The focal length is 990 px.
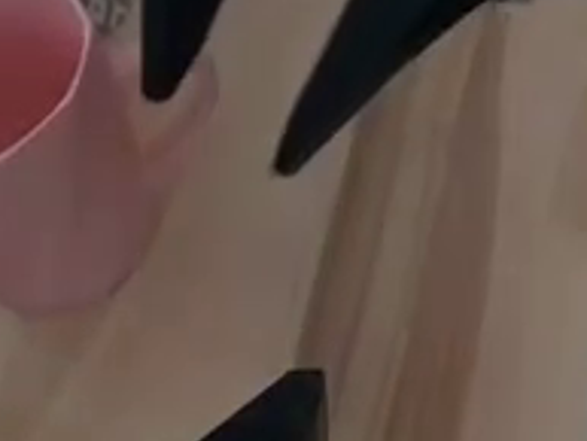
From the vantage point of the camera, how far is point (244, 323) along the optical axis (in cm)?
35.4

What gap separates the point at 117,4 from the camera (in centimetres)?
43.2

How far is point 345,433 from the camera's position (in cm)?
37.3

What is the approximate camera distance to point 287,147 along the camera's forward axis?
0.832 feet

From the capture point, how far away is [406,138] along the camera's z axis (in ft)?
1.443

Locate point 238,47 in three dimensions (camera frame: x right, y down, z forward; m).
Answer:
(-0.022, -0.073, 0.424)

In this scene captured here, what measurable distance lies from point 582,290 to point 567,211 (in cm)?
3.8

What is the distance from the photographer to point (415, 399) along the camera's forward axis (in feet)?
1.229

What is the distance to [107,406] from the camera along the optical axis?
346 millimetres

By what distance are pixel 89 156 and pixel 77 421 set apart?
0.094 m

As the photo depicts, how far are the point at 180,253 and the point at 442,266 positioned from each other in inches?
4.21

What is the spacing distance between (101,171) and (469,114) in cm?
18.5

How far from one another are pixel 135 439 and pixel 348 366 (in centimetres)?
9.2

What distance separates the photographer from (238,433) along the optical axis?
0.291 ft

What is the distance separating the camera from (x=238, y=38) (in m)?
0.427

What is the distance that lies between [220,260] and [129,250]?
0.108 ft

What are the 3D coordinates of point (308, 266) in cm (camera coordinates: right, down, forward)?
(0.6, 1.7, 36.2)

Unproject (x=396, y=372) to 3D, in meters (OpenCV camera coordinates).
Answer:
(0.041, 0.060, 0.382)
